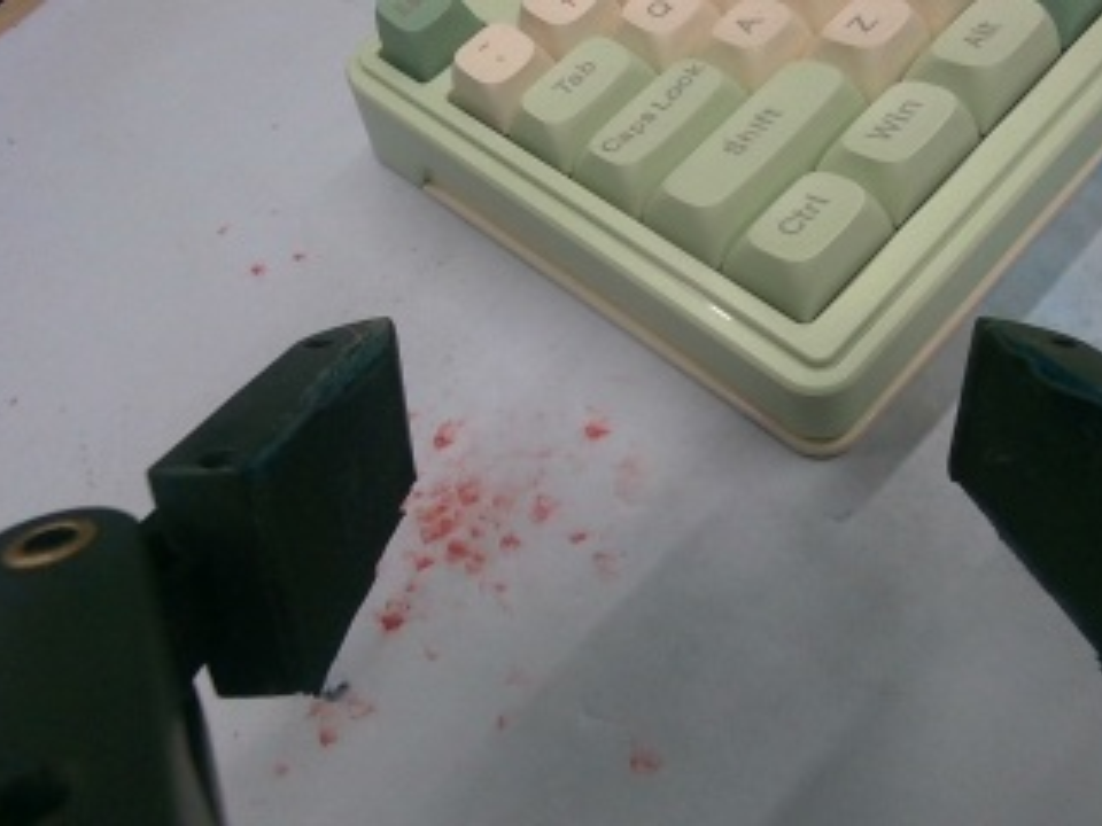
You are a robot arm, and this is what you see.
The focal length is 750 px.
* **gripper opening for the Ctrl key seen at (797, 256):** 2.2 cm
